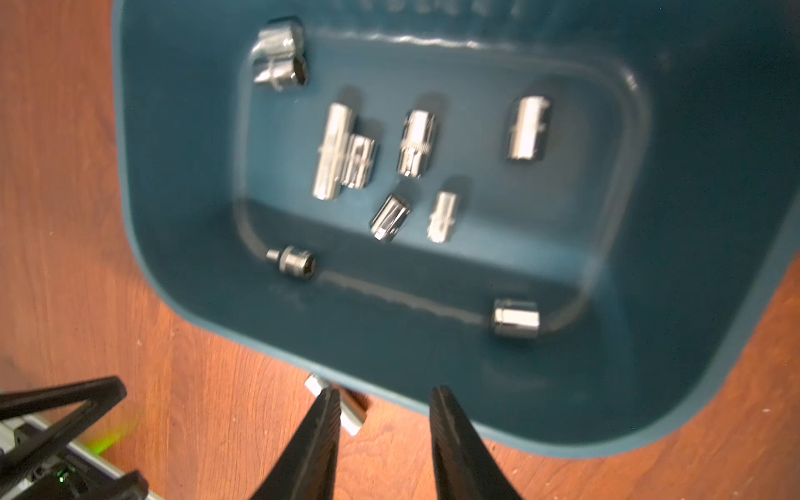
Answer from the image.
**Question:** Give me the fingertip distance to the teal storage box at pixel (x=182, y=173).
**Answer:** 15.7 cm

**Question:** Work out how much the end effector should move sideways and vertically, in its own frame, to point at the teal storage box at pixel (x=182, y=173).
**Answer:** 11.6 cm left and 5.3 cm up

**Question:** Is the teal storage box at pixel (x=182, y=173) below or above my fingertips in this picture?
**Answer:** above

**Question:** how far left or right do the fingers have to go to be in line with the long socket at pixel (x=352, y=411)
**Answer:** 2.6 cm left

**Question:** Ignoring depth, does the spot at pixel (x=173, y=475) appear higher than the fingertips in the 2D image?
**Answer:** no

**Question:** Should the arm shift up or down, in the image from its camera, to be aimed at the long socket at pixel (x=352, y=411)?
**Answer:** down

